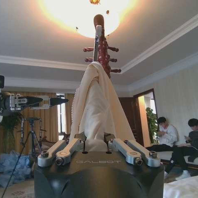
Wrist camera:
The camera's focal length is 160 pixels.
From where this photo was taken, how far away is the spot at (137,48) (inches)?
138.3
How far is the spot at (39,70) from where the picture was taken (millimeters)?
3822
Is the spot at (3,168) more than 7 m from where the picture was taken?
No.
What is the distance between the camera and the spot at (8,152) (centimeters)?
410.9
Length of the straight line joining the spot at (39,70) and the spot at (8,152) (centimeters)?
237.1
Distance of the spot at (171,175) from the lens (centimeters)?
325.7
